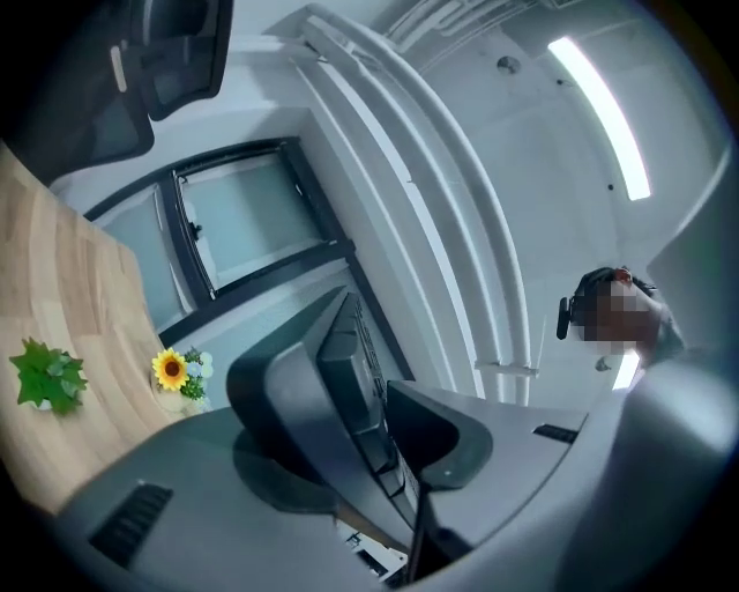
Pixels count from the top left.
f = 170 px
What's the additional depth of pixel (x=383, y=342) compared with pixel (x=320, y=244)? Reply in plain English. -> The depth gap between pixel (x=320, y=244) and the farther pixel (x=383, y=342) is 26.1 centimeters.
Pixel (x=476, y=327) is less than 170 centimeters from camera, true? -> yep
how far pixel (x=420, y=182) from pixel (x=316, y=289)
Reply in plain English. -> Pixel (x=316, y=289) lies at a distance from pixel (x=420, y=182) of about 83.5 centimeters.
Estimate the camera's range to pixel (x=316, y=289). Reply in plain English. -> The distance between the lens and pixel (x=316, y=289) is 105.1 centimeters.
